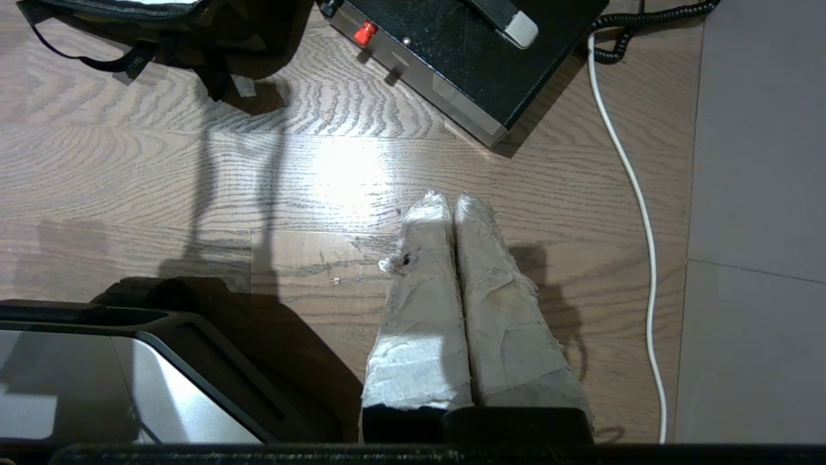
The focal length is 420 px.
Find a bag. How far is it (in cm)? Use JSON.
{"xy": [219, 37], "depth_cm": 46.6}
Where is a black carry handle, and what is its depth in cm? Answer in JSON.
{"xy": [130, 63], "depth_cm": 55.9}
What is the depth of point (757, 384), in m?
0.450
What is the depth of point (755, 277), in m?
0.456
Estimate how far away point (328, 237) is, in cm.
57.6
